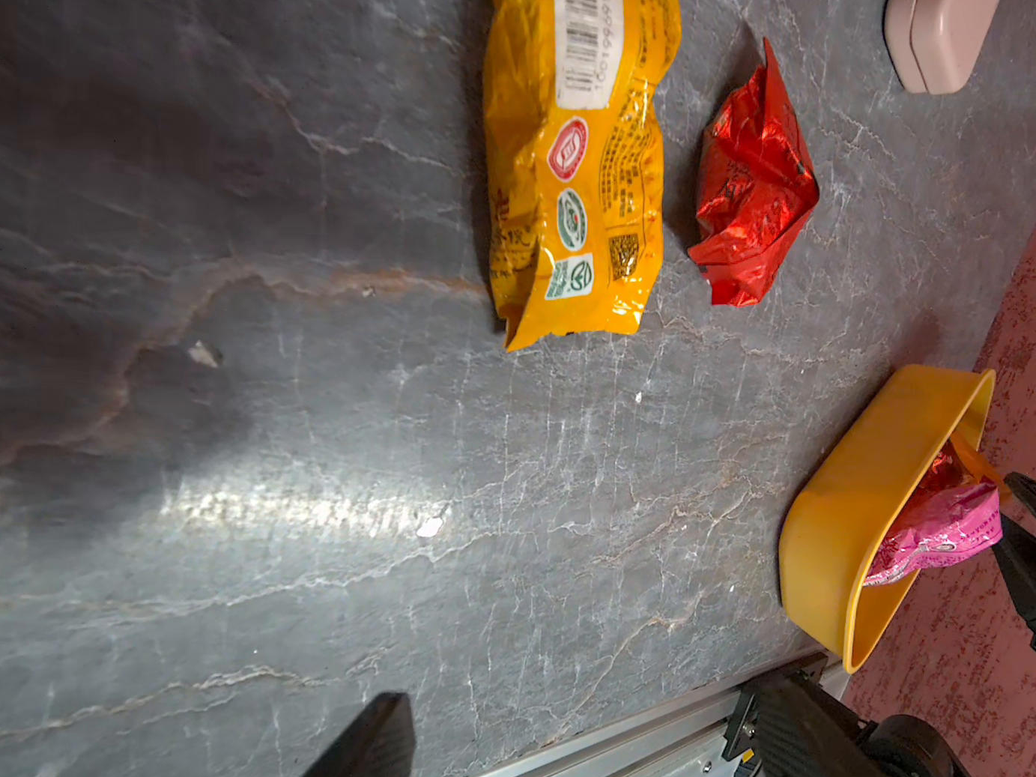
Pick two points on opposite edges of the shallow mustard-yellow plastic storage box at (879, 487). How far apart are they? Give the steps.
Physical size ≈ 22.5 cm
Edges: (809, 634), (937, 368)
Size in the image = √((937 − 809)² + (634 − 368)²) = 295 px
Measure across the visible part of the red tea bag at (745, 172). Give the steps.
Physical size ≈ 4.6 cm
Edges: (700, 166), (816, 182)
Size in the image = √((816 − 700)² + (182 − 166)²) = 117 px
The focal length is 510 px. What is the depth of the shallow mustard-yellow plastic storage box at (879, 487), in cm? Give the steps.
Depth = focal length × physical size / size in the image = 510 × 22.5 / 295 = 38.9 cm
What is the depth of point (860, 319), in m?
0.359
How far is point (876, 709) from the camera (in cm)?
71.5
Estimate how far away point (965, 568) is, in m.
0.675
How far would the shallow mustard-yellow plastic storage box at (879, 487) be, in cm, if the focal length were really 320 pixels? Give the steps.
Depth = focal length × physical size / size in the image = 320 × 22.5 / 295 = 24.4 cm
